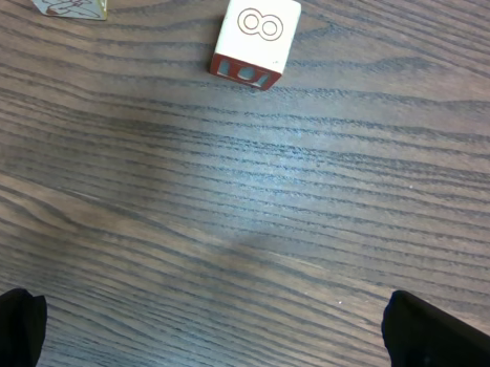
To grasp the cube @ (259, 24), the jaws have to slide right.
The remaining forward travel before the fingers are even with the cube @ (259, 24) is 0.084 m.
From the hand camera's perspective, the cube @ (259, 24) is offset from the gripper centerline by 0.072 m up.
